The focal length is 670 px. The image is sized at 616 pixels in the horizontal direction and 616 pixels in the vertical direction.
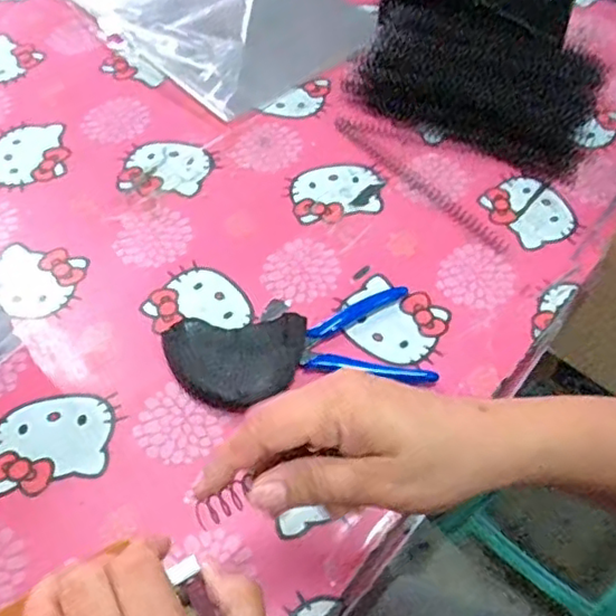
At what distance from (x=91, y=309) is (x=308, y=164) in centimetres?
24.3

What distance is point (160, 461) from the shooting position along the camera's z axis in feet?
1.49

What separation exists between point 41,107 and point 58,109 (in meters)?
0.02

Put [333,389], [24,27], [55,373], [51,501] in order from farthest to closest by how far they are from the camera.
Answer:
[24,27], [55,373], [51,501], [333,389]

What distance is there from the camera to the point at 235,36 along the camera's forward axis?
74.0 centimetres

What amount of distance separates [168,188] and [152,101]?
12.6 cm

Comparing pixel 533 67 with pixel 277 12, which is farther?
pixel 277 12

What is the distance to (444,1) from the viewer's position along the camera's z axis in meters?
0.67

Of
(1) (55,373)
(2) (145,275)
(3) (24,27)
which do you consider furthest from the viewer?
(3) (24,27)

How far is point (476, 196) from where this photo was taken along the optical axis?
1.990 feet

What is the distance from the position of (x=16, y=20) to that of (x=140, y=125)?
237 mm

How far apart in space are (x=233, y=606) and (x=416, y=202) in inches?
16.36

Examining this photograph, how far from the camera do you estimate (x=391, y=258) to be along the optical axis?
564mm

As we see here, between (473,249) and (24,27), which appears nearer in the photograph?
(473,249)

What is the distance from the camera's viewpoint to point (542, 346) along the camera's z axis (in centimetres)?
53.5

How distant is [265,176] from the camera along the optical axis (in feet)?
2.03

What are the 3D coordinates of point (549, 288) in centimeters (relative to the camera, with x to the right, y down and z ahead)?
(19.9, -1.6, 55.3)

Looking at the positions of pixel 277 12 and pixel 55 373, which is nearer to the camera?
pixel 55 373

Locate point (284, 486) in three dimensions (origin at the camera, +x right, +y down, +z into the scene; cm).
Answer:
(-1.0, 7.6, 28.2)

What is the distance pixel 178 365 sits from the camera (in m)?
0.48

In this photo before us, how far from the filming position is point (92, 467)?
1.469 ft

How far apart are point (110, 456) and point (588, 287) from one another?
16.39 inches

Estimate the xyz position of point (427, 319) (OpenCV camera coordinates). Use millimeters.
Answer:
(95, 9, 533)
